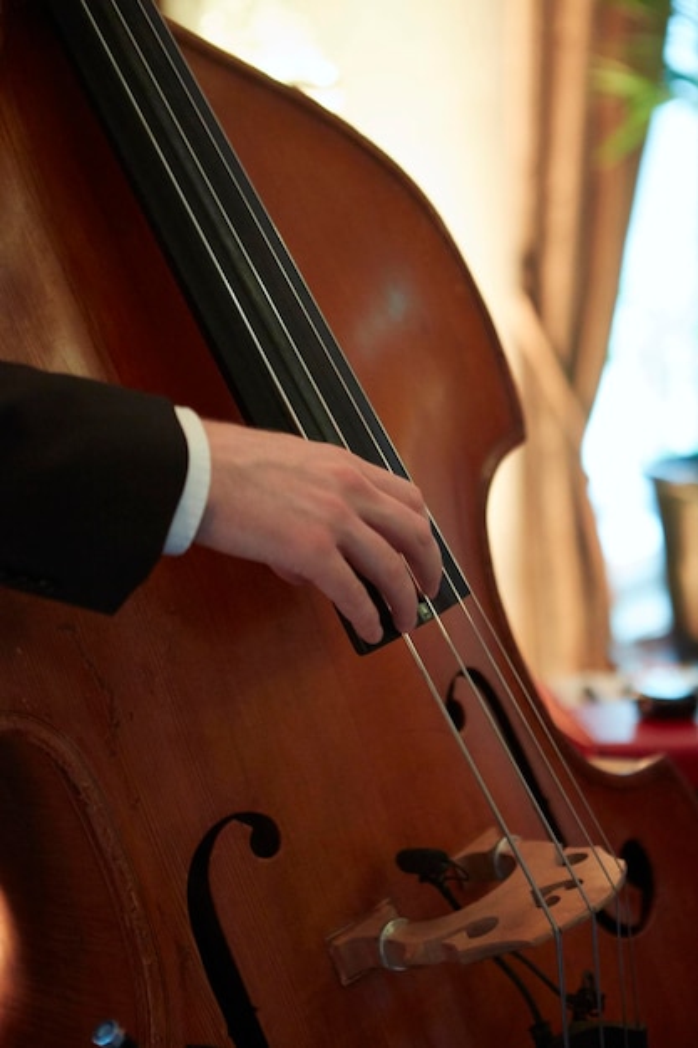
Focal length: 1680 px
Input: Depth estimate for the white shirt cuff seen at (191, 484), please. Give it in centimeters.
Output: 97.0
